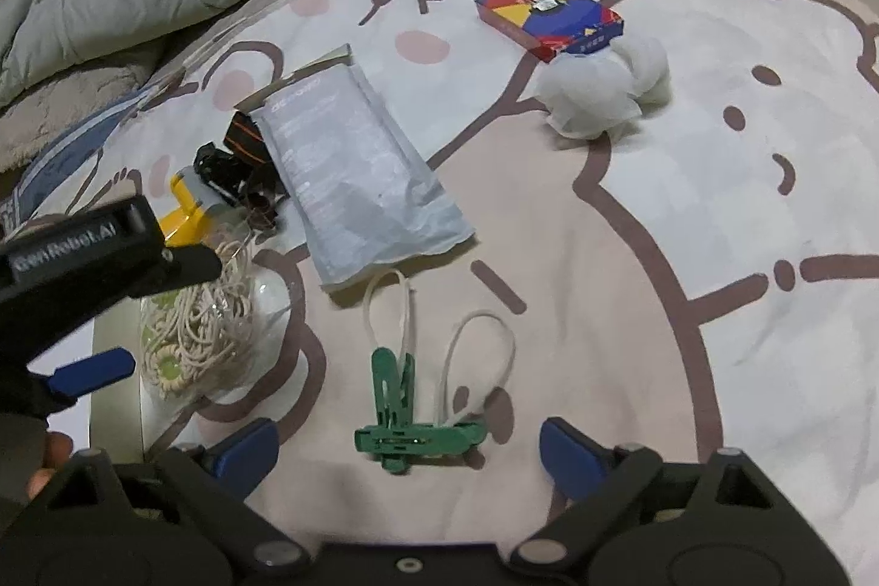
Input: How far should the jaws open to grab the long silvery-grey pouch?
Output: About 2.7 inches, judging by the image.
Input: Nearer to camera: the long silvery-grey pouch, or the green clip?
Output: It's the green clip.
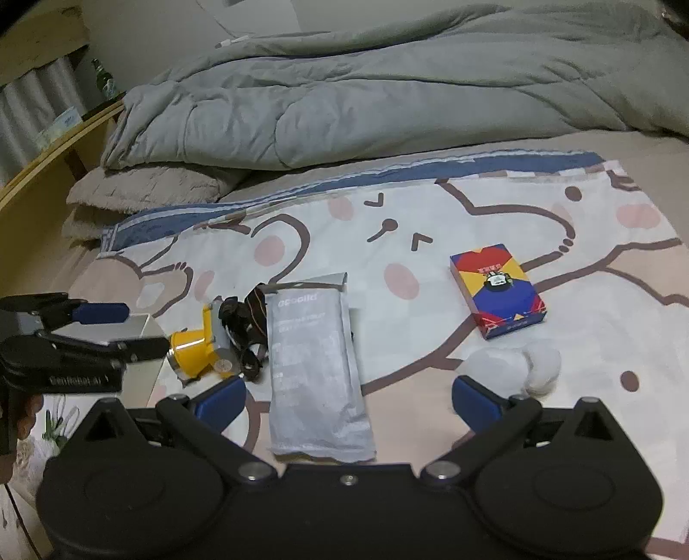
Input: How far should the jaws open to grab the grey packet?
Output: About 2.6 inches, judging by the image.
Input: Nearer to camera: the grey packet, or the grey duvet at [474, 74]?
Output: It's the grey packet.
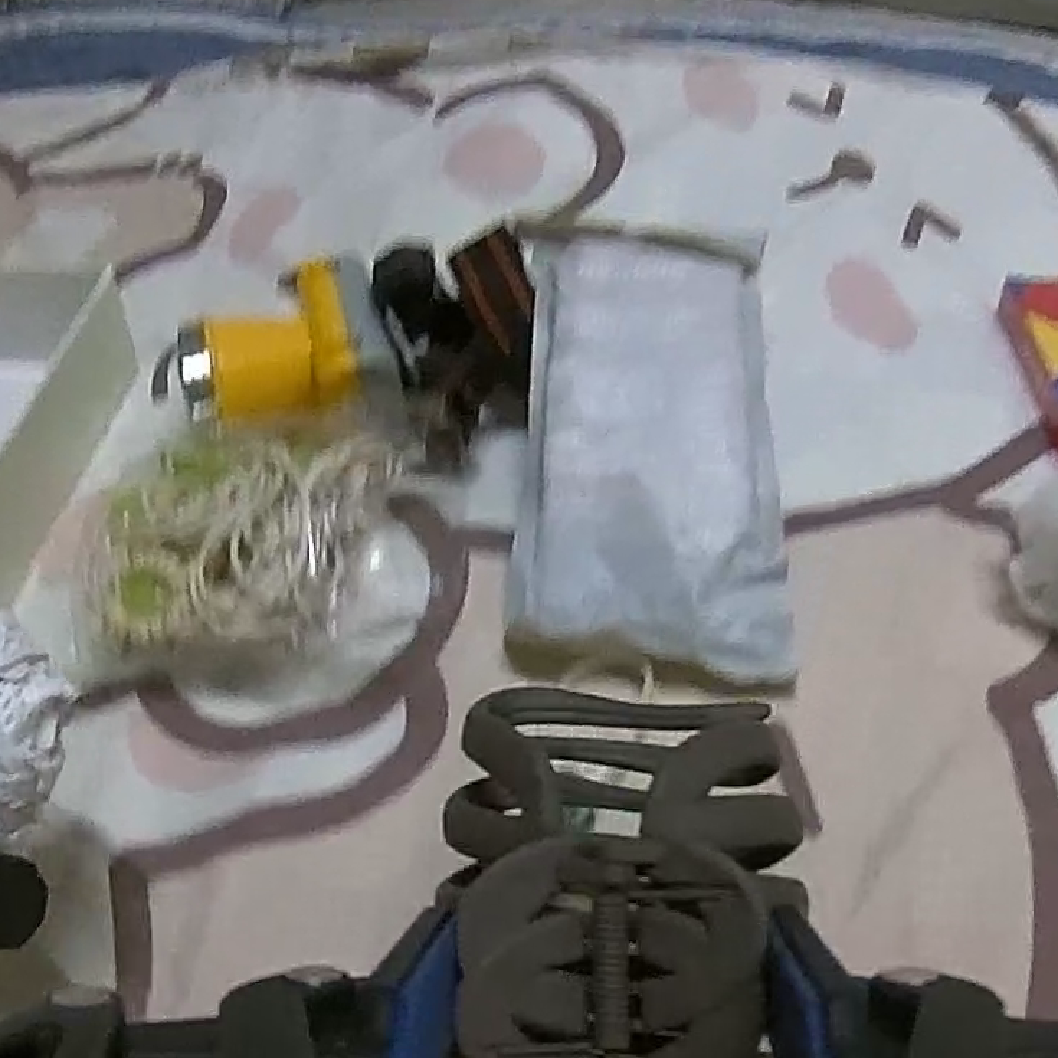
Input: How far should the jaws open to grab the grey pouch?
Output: About 2.7 inches, judging by the image.
